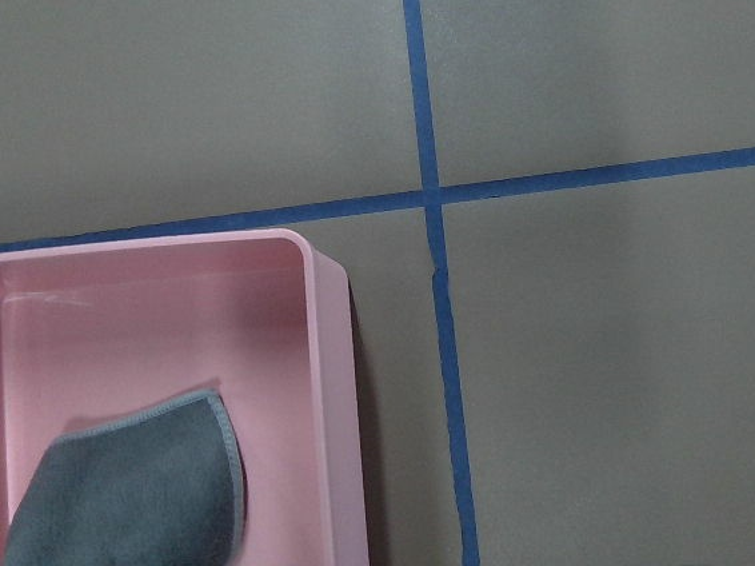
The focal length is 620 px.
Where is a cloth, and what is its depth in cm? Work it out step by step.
Location: (134, 494)
Opposite edges: (34, 477), (243, 477)
Apparent span = 243 − 34 = 209 px
Physical span ≈ 11.7 cm
Distance from the camera = focal length × physical span / apparent span = 620 × 11.7 / 209 = 34.7 cm
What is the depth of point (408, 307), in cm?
36.5
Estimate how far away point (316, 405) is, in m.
0.261
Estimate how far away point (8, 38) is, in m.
0.404
